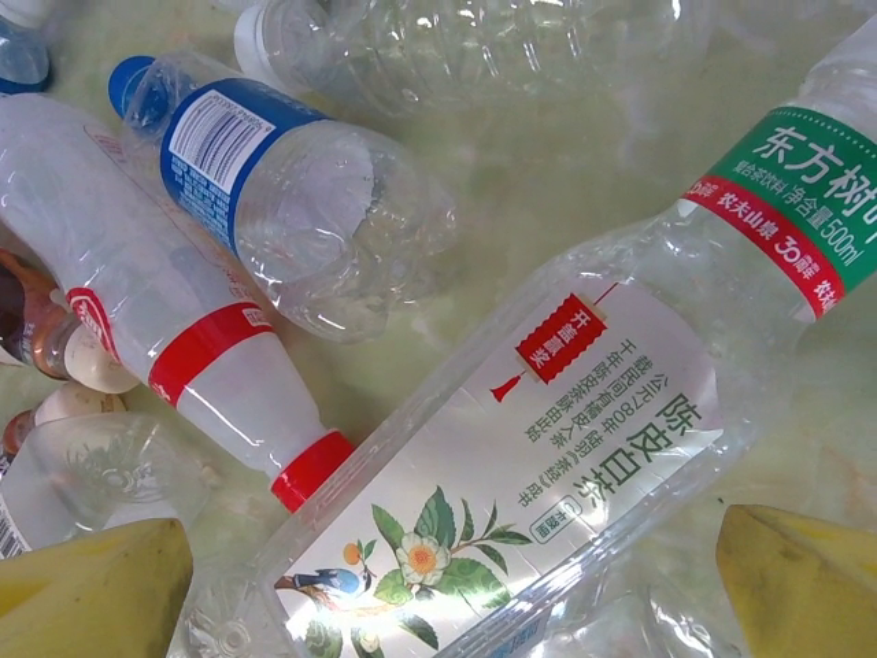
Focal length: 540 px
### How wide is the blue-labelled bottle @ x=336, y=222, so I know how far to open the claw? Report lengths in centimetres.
roughly 5.1 cm

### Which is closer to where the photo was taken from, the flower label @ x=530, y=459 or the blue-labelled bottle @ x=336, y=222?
the flower label

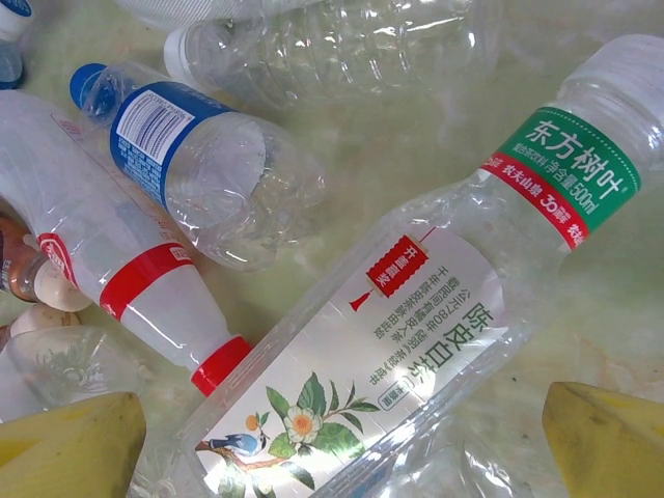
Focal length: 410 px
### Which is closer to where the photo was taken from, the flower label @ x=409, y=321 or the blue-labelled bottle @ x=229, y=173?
the flower label

